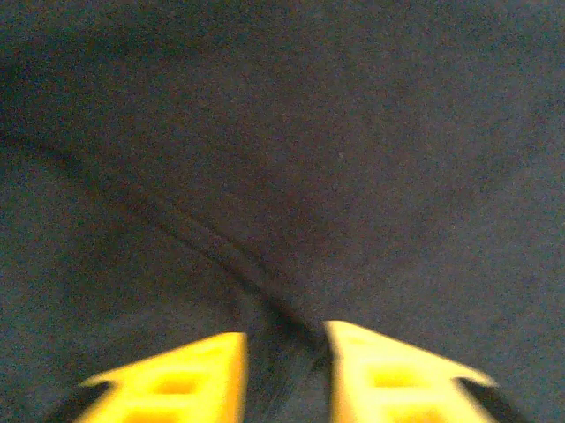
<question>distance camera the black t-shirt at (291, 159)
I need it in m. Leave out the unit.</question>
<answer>0.116</answer>
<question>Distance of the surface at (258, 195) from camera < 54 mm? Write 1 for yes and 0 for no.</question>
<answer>0</answer>
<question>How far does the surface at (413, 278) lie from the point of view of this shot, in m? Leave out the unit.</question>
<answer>0.132</answer>
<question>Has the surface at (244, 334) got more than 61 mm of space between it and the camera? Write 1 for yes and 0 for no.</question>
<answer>1</answer>
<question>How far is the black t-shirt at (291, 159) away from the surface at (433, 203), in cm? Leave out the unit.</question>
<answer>5.7</answer>
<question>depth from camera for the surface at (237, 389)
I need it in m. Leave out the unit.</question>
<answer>0.087</answer>
